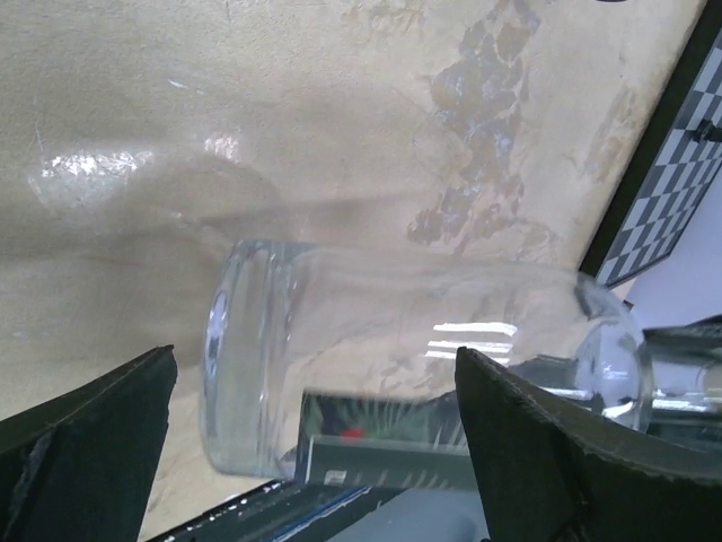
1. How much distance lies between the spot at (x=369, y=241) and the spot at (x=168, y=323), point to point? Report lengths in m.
Around 0.118 m
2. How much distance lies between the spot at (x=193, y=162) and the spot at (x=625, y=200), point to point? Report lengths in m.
Around 0.463 m
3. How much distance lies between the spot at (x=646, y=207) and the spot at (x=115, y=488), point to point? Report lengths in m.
Around 0.575 m
